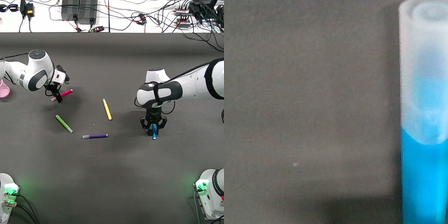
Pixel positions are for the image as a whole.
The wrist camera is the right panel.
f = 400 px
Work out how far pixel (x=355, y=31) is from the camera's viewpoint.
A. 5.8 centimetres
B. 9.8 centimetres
B. 9.8 centimetres
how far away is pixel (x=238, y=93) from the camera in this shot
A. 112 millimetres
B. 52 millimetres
A. 112 millimetres
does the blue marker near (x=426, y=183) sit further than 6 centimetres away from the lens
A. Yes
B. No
A. Yes
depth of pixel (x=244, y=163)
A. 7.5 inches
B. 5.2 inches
B. 5.2 inches
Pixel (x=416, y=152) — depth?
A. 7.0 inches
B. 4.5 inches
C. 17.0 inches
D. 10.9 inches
B. 4.5 inches
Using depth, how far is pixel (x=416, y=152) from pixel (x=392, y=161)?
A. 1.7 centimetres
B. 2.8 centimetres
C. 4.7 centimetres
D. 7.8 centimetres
A. 1.7 centimetres
